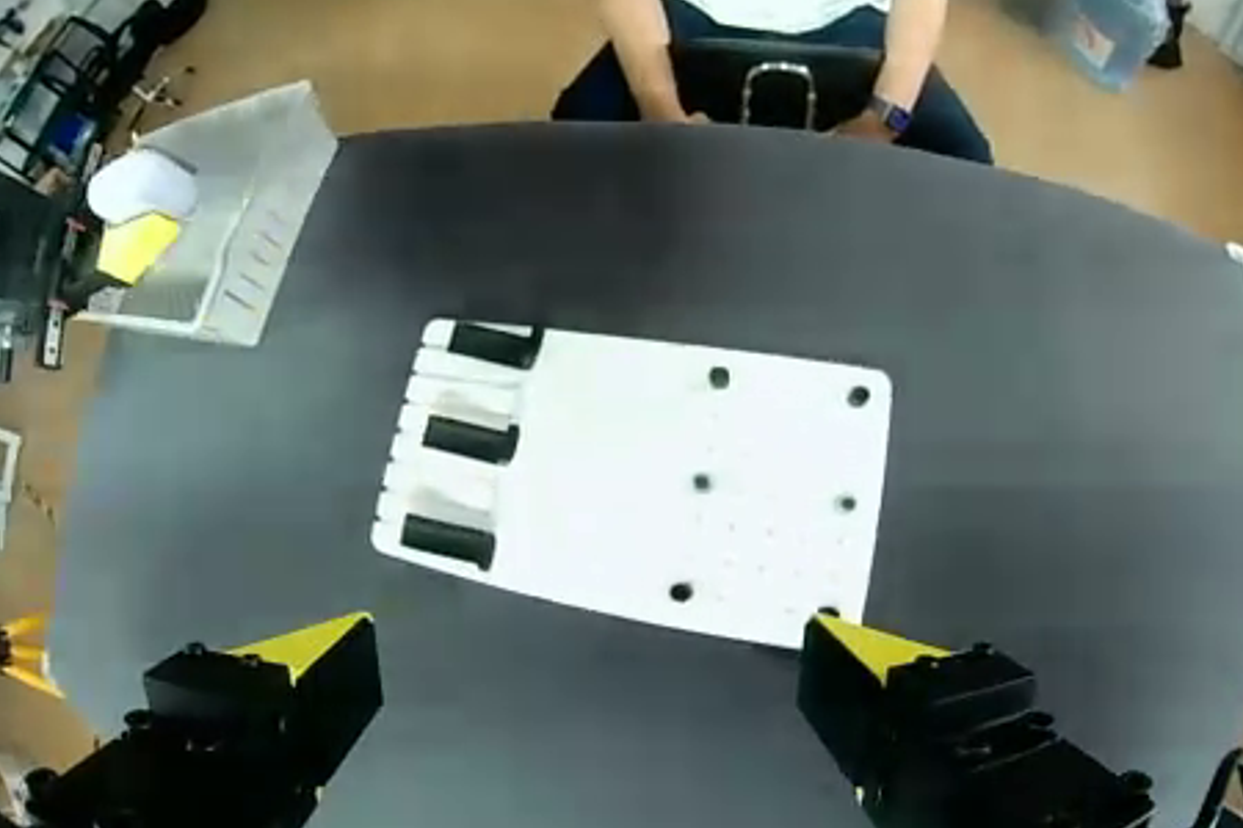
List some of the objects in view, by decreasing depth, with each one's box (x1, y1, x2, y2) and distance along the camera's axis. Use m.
1. black office chair: [671, 39, 881, 132], 0.691 m
2. white perforated board: [373, 320, 892, 646], 0.315 m

